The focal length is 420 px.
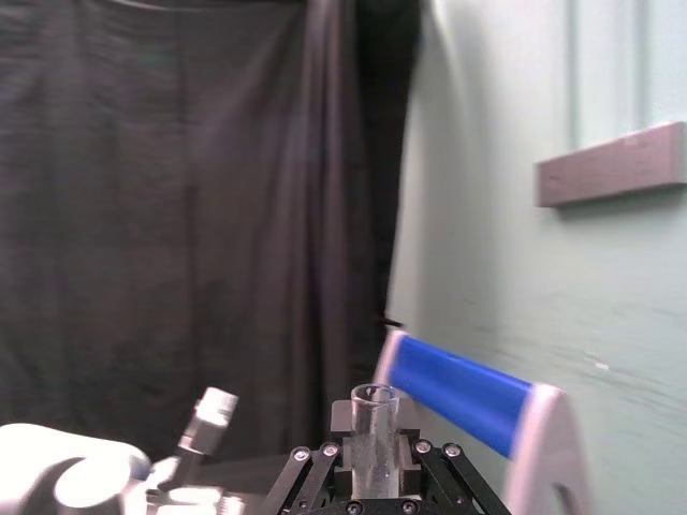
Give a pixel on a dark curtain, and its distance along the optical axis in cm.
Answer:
(216, 215), 123.4 cm

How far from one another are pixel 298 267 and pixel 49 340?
2.498ft

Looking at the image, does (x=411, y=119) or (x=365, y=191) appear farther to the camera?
(x=411, y=119)

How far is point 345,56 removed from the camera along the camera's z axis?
3.438 ft

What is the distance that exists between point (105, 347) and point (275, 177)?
0.696 metres

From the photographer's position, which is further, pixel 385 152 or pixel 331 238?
pixel 385 152

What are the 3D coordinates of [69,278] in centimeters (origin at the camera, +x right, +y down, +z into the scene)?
(-79.8, 4.0, 120.1)

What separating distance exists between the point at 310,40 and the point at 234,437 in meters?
1.176

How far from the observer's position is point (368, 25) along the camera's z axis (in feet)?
3.911

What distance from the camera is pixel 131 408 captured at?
48.35 inches

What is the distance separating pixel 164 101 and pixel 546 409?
125.5 centimetres

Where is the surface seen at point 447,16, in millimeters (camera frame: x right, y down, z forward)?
(278, -694, 1173)

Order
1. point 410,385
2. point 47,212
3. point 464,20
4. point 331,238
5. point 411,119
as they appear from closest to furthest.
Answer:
point 410,385, point 331,238, point 464,20, point 47,212, point 411,119

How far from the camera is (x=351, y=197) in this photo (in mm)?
1010

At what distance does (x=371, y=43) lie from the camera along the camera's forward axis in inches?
47.86

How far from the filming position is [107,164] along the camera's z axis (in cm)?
120.1

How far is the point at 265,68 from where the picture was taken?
4.040 ft

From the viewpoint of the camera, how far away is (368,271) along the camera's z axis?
1021mm
